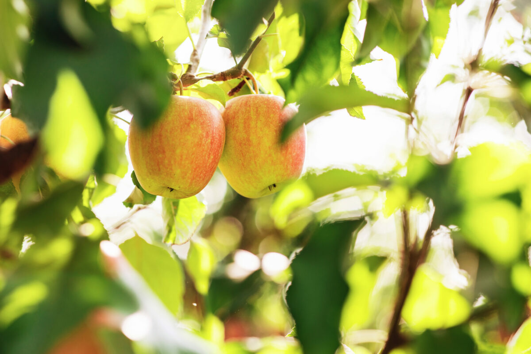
the apple @ [260, 145] est. width (mm): 78
longest extent of the cluster of two apples (mm): 132
measured depth of the twig @ [223, 74] (mm): 424
estimated width of the ripe apple @ [178, 148] (mm): 69
